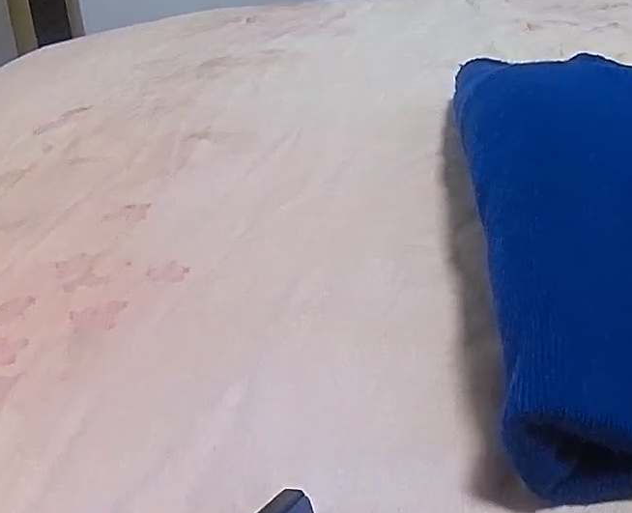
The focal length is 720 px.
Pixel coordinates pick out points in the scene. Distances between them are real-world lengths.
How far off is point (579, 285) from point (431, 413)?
53mm

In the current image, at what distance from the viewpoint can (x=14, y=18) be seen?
1202 millimetres

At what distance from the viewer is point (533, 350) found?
157 mm

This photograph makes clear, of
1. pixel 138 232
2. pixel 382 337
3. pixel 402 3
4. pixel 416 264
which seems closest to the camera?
pixel 382 337

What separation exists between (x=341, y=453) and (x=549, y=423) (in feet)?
0.195

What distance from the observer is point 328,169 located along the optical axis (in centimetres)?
34.2

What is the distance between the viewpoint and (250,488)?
17.8 centimetres

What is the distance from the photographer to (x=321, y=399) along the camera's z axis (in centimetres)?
20.3

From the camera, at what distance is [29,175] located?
1.343 ft

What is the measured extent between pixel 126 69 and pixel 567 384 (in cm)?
53.6

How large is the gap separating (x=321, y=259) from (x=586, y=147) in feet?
0.343

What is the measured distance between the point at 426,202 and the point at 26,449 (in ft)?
0.599

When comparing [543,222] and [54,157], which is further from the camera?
[54,157]

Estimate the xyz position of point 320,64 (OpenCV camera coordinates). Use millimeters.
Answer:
(-1, -137, 505)

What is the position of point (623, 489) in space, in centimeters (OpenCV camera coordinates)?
(7.1, 5.5, 15.2)

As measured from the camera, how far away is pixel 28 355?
24.9 centimetres

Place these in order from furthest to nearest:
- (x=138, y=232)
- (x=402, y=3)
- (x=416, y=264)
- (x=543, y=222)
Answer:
(x=402, y=3), (x=138, y=232), (x=416, y=264), (x=543, y=222)

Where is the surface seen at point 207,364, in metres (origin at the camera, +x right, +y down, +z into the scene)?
(-0.035, 0.033, 0.226)

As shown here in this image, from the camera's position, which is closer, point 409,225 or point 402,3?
point 409,225

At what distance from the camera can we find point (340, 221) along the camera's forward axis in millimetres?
295

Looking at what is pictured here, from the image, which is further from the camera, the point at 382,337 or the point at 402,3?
the point at 402,3

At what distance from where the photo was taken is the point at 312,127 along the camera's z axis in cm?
39.5

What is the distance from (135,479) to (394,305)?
10.1 centimetres
